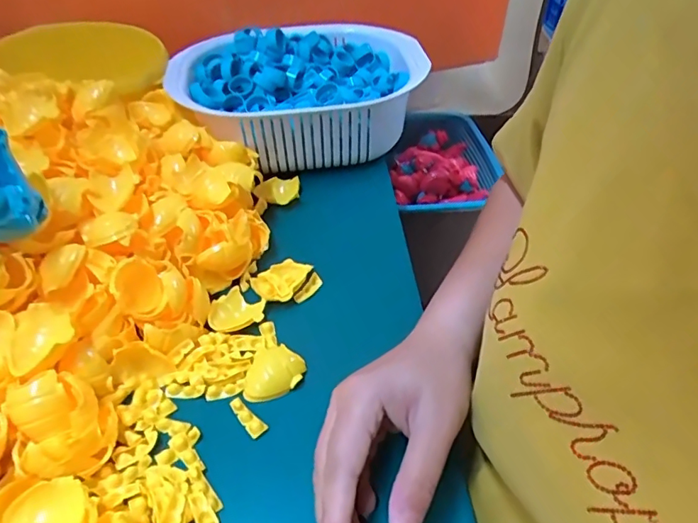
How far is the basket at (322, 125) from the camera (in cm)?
56.6
